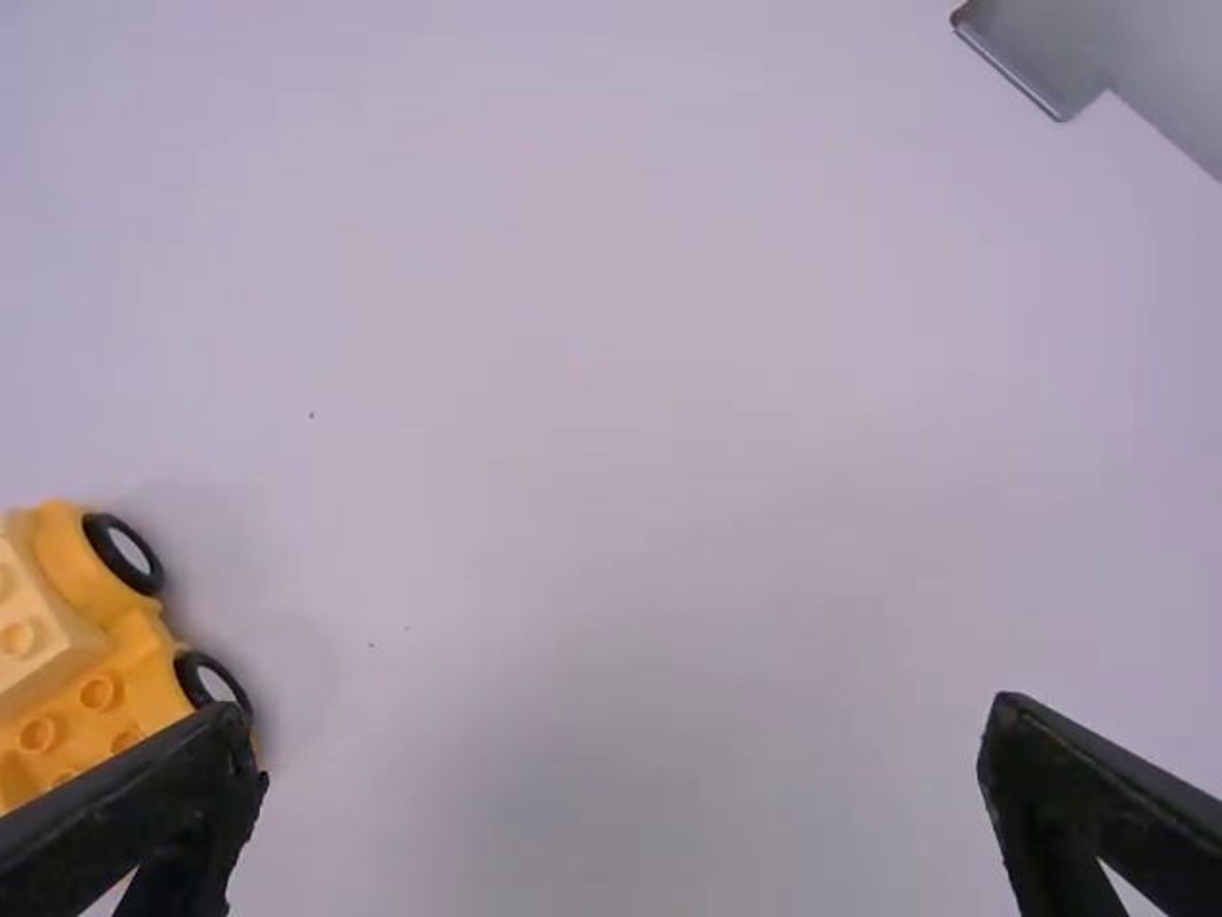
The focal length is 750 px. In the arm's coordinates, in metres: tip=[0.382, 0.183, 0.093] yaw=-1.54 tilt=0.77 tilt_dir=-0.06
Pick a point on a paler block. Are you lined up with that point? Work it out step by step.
Paler block: pixel (37, 633)
Going straight down, the gripper lands at: (584, 724)
Error right in the image ≈ -0.129 m
Error up in the image ≈ 0.021 m
Image right, in the arm's axes = (cos(yaw), sin(yaw)) = (cos(-1.54), sin(-1.54)) = (0.031, -1.000)
Image up, in the arm's axes = (-sin(yaw), cos(yaw)) = (1.000, 0.031)
Move = error right × image right + error up × image up = -0.129 × (0.031, -1.000) + 0.021 × (1.000, 0.031) = (0.017, 0.130) m
Target = tip + move = (0.382, 0.183) + (0.017, 0.130) = (0.399, 0.313) m
Length of the move = √(0.017² + 0.130²) = 0.131 m
Lined up (within 0.02 m)? 0.131 ≥ 0.02, so no
